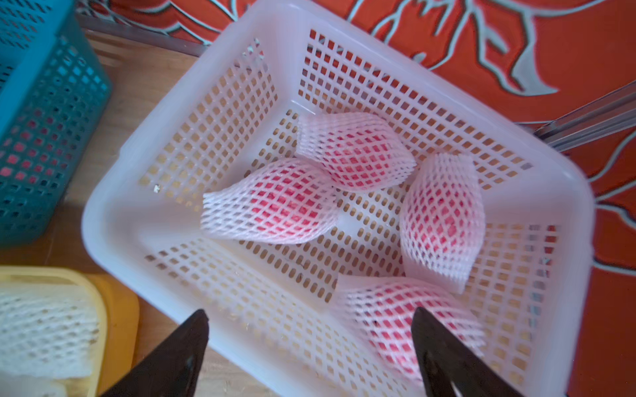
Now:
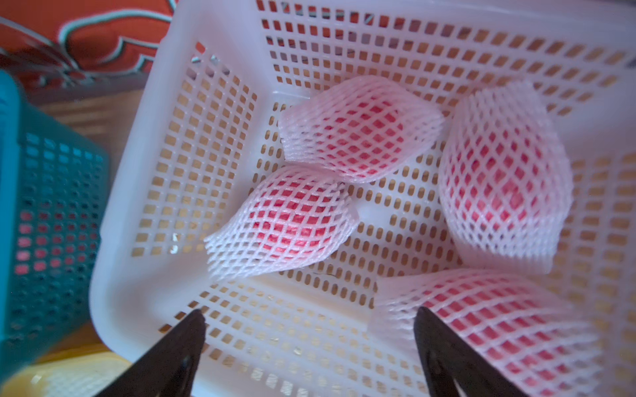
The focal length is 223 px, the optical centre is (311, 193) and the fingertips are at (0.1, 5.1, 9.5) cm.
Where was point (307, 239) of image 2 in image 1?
[294, 223]
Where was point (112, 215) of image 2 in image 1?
[137, 138]
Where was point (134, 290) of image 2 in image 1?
[128, 215]
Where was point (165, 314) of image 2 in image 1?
[151, 247]
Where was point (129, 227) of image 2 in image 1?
[148, 155]
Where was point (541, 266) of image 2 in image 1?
[457, 286]
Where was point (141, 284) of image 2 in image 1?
[136, 212]
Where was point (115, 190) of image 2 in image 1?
[147, 119]
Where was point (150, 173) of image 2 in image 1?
[183, 118]
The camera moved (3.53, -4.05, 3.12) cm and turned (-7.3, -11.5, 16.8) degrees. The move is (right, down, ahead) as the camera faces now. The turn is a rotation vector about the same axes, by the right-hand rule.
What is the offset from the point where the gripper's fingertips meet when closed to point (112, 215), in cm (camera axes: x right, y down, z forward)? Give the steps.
Match in image 1: (137, 138)
Lens distortion: small
Without the rotation = (137, 138) rotated by (7.3, 11.5, -16.8) degrees = (186, 158)
Parallax in x = 186 − 112 = 74 px
Pixels from centre = 186 − 311 = -125 px
Depth = (focal length × move right − pixels from centre × move ahead) / parallax = (223 × 3.53 − (-125) × 3.12) / 74 = (787.19 − (-390)) / 74 = 1177.19 / 74 = 15.9 cm
Right of the camera = (x − centre x) × depth / focal length = (112 − 311) × 15.9 / 223 = -14.2 cm
Down from the camera = (y − centre y) × depth / focal length = (215 − 193) × 15.9 / 223 = 1.6 cm
Offset = (right, down, depth) − fingertips = (-14.2, 1.6, 15.9) − (0.1, 5.1, 9.5) = (-14.3, -3.5, 6.4) cm
Is that point where the fingertips would close? no
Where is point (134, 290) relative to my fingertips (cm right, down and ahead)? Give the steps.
Match in image 1: (128, 215)
Lens distortion: small
Without the rotation = (128, 215) rotated by (7.3, 11.5, -16.8) degrees = (203, 225)
Parallax in x = 203 − 134 = 69 px
Pixels from centre = 203 − 311 = -108 px
Depth = (focal length × move right − pixels from centre × move ahead) / parallax = (223 × 3.53 − (-108) × 3.12) / 69 = (787.19 − (-336.96)) / 69 = 1124.15 / 69 = 16.3 cm
Right of the camera ≈ -13.0 cm
Down from the camera ≈ 6.6 cm
Offset = (right, down, depth) − fingertips = (-13.0, 6.6, 16.3) − (0.1, 5.1, 9.5) = (-13.1, 1.5, 6.8) cm
Is that point where the fingertips would close? no
